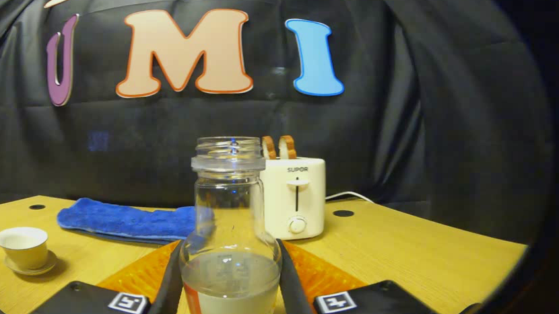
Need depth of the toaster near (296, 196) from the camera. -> 0.356 m
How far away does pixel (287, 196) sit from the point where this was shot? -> 0.353 m
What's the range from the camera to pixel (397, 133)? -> 0.698 m
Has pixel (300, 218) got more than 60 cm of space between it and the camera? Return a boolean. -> False
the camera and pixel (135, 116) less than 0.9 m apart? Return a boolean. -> True
